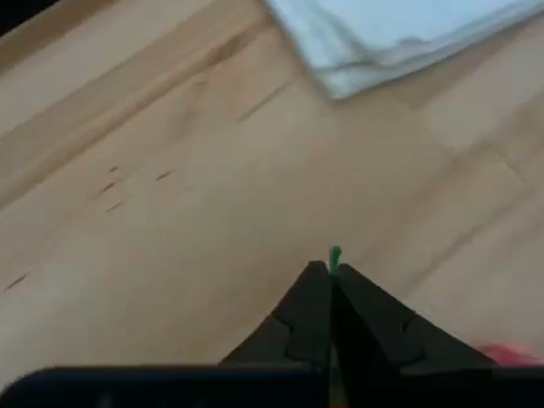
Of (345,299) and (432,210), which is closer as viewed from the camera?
(345,299)

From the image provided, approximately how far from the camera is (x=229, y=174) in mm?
148

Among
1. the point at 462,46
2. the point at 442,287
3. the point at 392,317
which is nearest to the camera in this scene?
the point at 392,317

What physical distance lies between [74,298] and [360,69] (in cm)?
12.6

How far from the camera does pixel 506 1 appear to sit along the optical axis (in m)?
0.150

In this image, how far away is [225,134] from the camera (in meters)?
0.152

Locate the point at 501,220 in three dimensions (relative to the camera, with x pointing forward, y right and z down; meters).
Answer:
(0.136, 0.078, 0.006)

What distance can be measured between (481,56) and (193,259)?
0.430 feet

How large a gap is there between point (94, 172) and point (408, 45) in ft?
0.399

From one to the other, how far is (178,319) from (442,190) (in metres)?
0.100

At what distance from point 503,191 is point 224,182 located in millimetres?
98

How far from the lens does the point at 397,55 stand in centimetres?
14.5

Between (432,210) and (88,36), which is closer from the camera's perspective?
(432,210)

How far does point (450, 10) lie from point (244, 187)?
10.0cm

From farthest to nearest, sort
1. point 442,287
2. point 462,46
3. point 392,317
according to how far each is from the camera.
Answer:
point 462,46 > point 442,287 > point 392,317

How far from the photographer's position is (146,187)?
5.85 inches

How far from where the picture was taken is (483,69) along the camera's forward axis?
6.00 inches

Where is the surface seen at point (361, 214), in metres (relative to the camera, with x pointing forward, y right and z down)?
(0.140, 0.031, 0.004)

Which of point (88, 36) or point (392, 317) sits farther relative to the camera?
point (88, 36)

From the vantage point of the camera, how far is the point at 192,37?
16.5cm

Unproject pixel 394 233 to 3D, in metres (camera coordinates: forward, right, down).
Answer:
(0.137, 0.042, 0.010)

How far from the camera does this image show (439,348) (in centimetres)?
6.1

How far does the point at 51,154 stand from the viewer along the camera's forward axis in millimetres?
155
